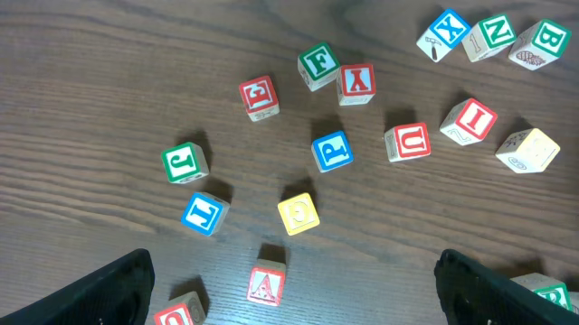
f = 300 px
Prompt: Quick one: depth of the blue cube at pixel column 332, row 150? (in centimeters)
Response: 27 cm

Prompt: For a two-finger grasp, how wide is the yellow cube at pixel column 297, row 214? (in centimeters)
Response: 3 cm

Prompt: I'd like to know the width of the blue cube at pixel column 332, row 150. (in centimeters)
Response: 3 cm

